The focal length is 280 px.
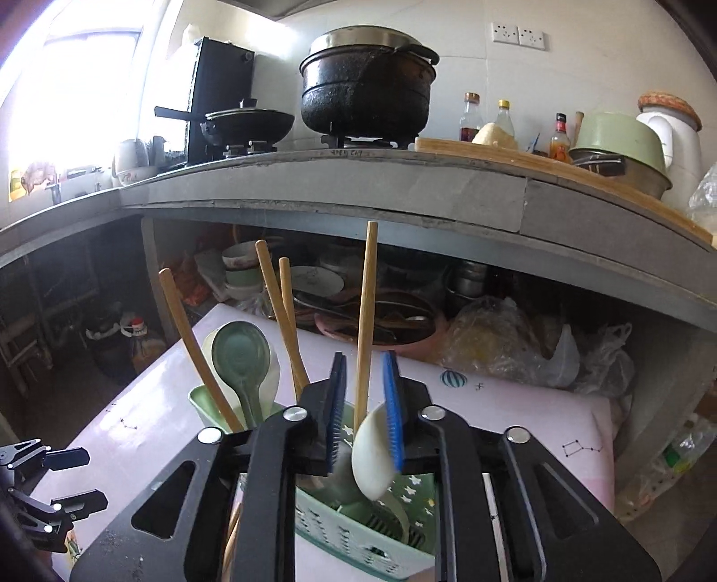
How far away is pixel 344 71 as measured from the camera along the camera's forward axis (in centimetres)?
36.4

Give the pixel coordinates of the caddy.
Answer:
(341, 533)

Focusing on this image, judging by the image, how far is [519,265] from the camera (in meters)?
0.289

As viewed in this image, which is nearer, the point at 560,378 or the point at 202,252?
the point at 560,378

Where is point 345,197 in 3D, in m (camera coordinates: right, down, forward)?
(-0.025, -0.112, 0.304)

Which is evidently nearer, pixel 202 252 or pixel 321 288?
pixel 321 288

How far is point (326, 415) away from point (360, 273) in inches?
26.91

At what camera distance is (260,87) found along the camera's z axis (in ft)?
2.963

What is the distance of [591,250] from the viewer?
0.672 ft

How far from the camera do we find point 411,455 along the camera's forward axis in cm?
6.6

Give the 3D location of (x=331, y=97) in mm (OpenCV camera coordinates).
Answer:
(-62, -348, 393)

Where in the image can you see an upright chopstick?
(365, 313)

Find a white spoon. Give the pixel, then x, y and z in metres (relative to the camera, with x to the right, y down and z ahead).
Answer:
(372, 461), at (0.002, 0.067, 0.096)

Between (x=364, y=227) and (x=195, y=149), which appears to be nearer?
(x=364, y=227)

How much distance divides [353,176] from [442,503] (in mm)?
305

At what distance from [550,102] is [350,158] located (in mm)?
724

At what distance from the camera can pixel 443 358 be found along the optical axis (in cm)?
45.0

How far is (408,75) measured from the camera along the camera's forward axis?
0.378 metres

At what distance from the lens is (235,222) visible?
1.536 ft
